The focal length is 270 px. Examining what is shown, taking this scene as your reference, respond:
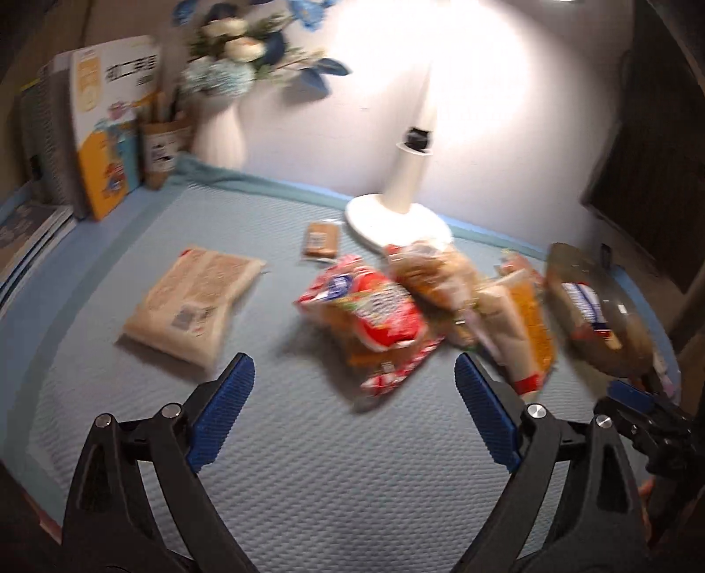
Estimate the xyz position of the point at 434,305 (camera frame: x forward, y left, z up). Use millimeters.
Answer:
(255, -79, -21)

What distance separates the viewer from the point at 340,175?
0.438m

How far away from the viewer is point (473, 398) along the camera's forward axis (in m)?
0.091

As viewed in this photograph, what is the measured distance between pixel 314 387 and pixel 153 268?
8.24 inches

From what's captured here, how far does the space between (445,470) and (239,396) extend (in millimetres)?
165

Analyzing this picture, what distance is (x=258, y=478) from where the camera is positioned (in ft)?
0.446

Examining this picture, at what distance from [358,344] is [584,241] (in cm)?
65.3

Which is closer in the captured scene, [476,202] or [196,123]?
[196,123]

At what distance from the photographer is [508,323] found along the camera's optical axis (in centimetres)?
22.1

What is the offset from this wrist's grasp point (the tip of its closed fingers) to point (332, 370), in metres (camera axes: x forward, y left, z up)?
(0.079, 0.015, -0.035)

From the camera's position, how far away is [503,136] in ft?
1.202

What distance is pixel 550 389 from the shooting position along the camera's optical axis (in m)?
0.230

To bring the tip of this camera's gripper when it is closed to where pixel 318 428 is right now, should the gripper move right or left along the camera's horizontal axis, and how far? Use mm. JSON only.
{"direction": "left", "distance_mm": 23}

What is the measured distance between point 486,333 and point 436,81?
306mm

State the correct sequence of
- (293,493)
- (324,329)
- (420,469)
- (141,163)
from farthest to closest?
(141,163), (324,329), (420,469), (293,493)

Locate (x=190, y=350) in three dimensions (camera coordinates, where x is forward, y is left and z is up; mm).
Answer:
(166, 116, -48)

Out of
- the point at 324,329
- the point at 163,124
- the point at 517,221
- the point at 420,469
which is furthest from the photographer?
the point at 517,221

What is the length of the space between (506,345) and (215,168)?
0.430 metres

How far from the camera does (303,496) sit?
5.28 inches

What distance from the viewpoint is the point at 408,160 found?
33.4 cm

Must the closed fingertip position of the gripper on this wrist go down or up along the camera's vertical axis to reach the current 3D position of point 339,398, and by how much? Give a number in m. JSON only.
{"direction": "down", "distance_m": 0.052}

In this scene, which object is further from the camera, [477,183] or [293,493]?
[477,183]

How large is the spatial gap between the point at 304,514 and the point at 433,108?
429mm

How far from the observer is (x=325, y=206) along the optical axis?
0.385 meters

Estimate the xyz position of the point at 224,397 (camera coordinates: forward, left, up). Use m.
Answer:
(0.080, 0.044, -0.039)

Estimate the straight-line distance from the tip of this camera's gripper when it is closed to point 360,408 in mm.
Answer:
85

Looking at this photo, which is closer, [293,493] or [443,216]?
[293,493]
